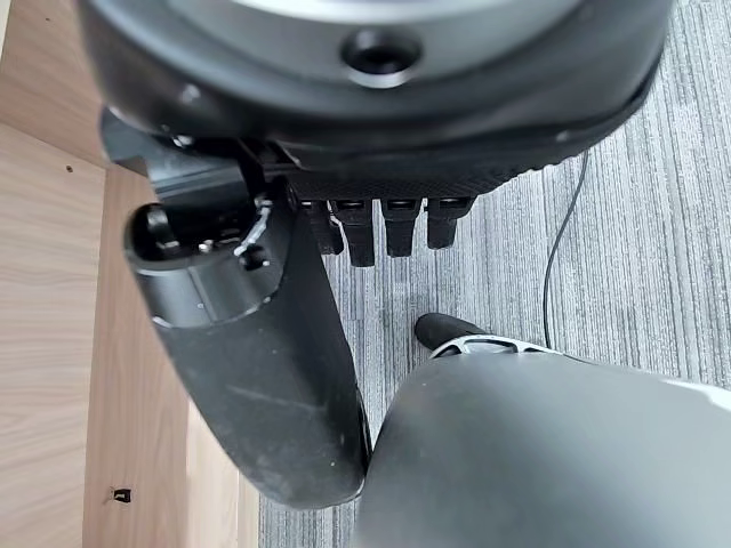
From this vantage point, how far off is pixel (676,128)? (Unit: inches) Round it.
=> Pixel (676,128) sits about 21 in away.
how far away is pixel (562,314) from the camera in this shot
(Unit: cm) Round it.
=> About 54 cm from the camera.
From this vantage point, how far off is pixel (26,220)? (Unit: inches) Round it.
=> It's 21 in away.
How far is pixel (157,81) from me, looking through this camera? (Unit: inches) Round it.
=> Roughly 2 in.
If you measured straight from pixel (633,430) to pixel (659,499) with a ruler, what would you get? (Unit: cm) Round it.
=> 2 cm or so.
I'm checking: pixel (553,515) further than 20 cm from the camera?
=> No
